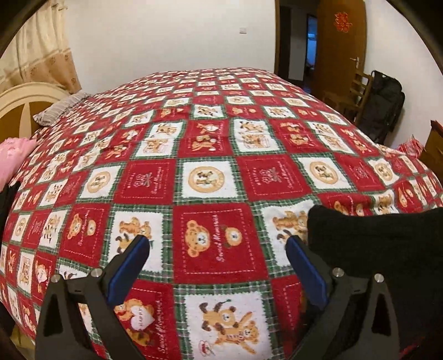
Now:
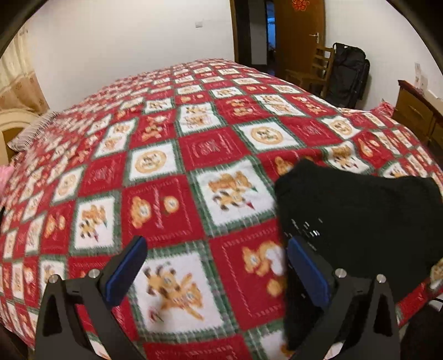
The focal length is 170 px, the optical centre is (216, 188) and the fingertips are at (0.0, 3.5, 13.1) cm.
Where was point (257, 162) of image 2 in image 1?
[319, 204]
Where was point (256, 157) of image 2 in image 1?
[317, 197]
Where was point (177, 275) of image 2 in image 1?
[237, 313]
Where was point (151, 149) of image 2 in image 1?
[205, 163]
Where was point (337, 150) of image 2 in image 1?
[382, 199]
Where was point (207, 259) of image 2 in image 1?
[268, 299]
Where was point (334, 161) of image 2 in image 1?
[378, 210]
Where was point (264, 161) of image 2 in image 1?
[324, 203]
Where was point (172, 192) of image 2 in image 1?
[234, 222]
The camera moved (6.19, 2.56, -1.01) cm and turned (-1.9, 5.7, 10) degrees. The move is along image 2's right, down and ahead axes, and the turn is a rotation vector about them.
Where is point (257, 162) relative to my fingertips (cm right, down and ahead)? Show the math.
In image 1: (319, 204)
Lens distortion: too large to triangulate
Depth ~ 21.4 cm
Right of the camera = (x - centre x) * depth / focal length = (257 - 216) * 21.4 / 170 = 5.2 cm
Down from the camera = (y - centre y) * depth / focal length = (162 - 188) * 21.4 / 170 = -3.3 cm
Offset = (right, down, depth) - fingertips = (5.2, -3.3, 21.4) - (0.0, 3.5, 13.1) = (5.2, -6.8, 8.3) cm
Is that point where the fingertips would close? no
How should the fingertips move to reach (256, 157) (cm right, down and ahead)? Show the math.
In image 1: (317, 197)
Lens distortion: too large to triangulate
Depth ~ 22.2 cm
Right of the camera ~ 5.4 cm
Down from the camera ~ -4.3 cm
Offset = (right, down, depth) - fingertips = (5.4, -4.3, 22.2) - (0.0, 3.5, 13.1) = (5.4, -7.8, 9.1) cm
Is that point where the fingertips would close? no
